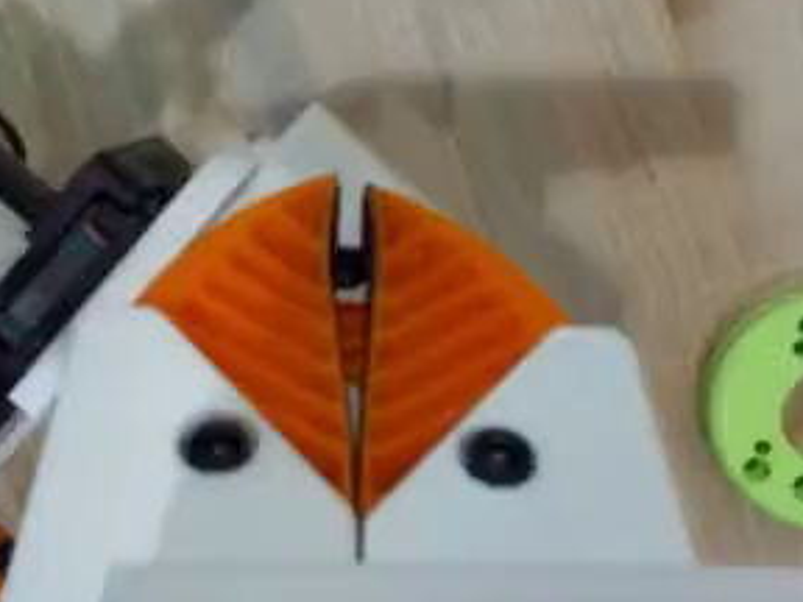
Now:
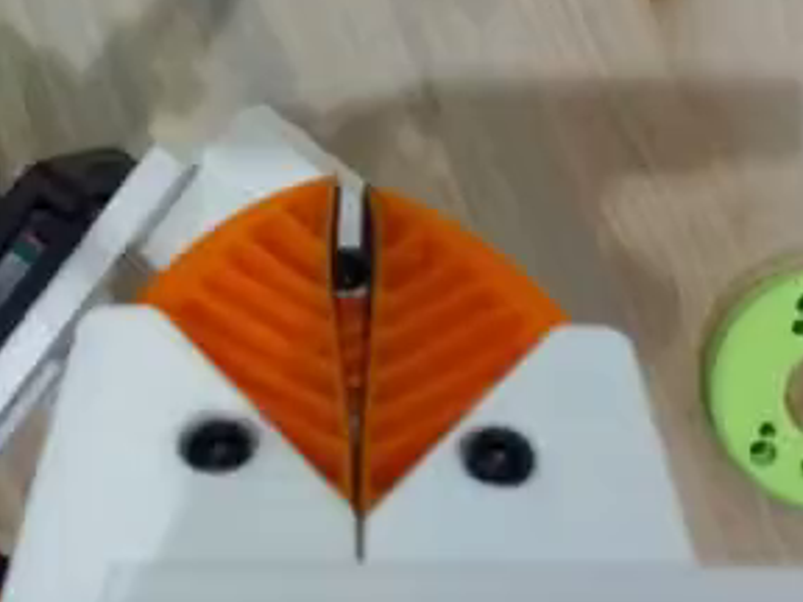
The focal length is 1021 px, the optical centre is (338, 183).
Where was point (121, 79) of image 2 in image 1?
[135, 64]
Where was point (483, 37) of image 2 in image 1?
[503, 42]
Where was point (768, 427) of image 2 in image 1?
[763, 445]
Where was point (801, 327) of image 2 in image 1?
[801, 348]
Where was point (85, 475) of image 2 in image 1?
on the gripper
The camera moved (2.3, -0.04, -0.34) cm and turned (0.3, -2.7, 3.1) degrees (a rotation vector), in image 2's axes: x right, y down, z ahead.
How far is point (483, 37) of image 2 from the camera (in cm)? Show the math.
Match in image 1: (503, 42)
Lens distortion: small
Corrected for the turn = (503, 42) rotated by (-0.3, 2.7, -3.1) degrees = (545, 36)
Disparity in x = 545 − 483 = 62 px
Pixels from centre = 545 − 338 = 207 px
Depth = (focal length × move right − pixels from centre × move ahead) ÷ disparity = (1021 × 2.3 − 207 × (-0.34)) ÷ 62 = (2348.3 − (-70.38)) ÷ 62 = 2418.68 ÷ 62 = 39.0 cm
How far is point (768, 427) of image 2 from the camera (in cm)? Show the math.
Match in image 1: (763, 445)
Lens distortion: small
Corrected for the turn = (763, 445) rotated by (-0.3, 2.7, -3.1) degrees = (835, 431)
Disparity in x = 835 − 768 = 67 px
Pixels from centre = 835 − 338 = 497 px
Depth = (focal length × move right − pixels from centre × move ahead) ÷ disparity = (1021 × 2.3 − 497 × (-0.34)) ÷ 67 = (2348.3 − (-168.98)) ÷ 67 = 2517.28 ÷ 67 = 37.6 cm
